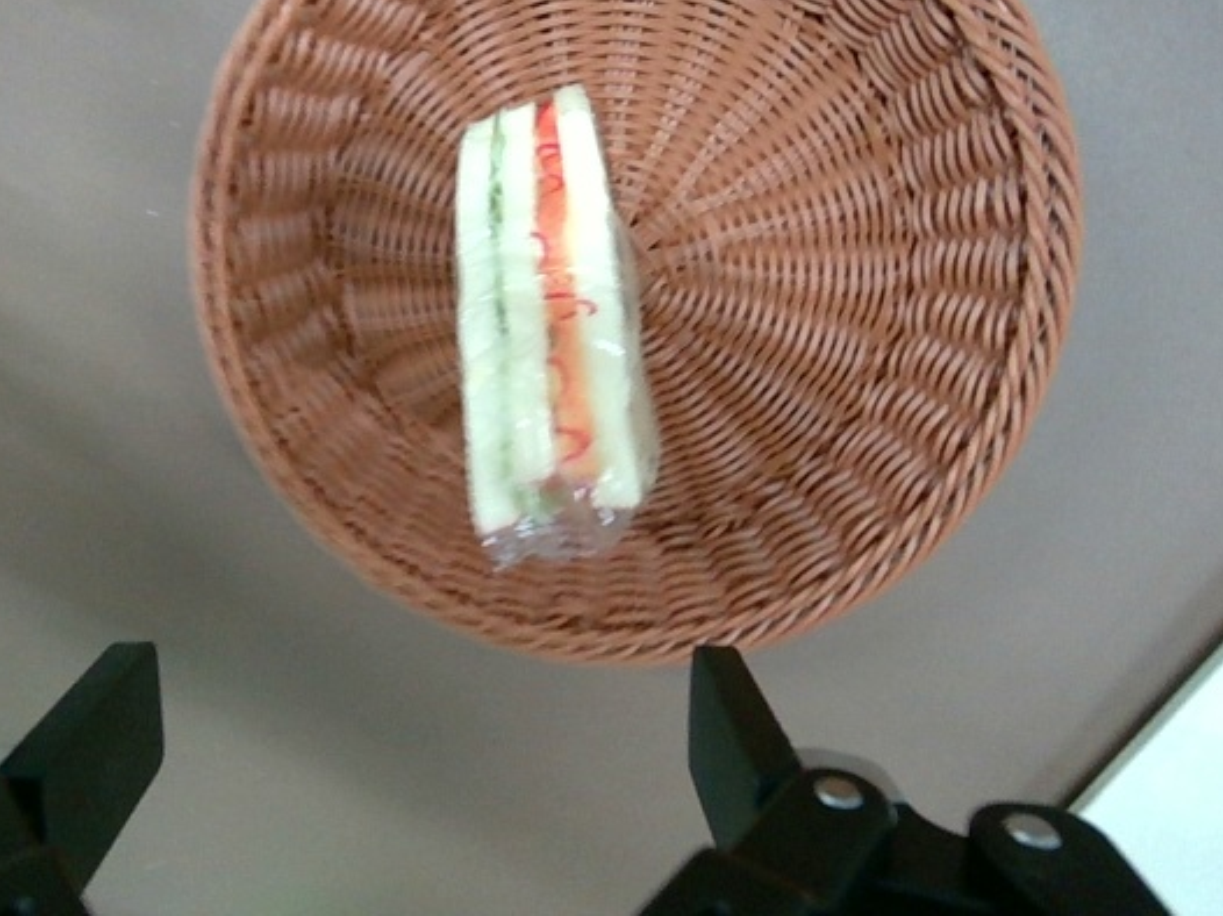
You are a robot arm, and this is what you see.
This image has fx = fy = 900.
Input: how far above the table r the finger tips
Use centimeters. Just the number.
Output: 21.4
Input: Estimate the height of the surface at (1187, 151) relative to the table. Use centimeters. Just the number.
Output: 0.0
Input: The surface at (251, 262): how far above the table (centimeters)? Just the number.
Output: 4.0
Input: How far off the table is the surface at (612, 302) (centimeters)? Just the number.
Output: 9.2
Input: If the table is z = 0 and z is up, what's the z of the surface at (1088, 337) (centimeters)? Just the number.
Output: 0.0
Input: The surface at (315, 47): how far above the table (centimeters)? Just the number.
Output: 3.8
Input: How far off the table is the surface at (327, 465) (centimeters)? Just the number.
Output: 4.0
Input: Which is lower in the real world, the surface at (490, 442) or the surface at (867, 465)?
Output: surface at (867, 465)
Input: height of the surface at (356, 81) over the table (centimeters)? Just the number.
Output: 1.6
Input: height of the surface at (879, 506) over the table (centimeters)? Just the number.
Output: 4.1
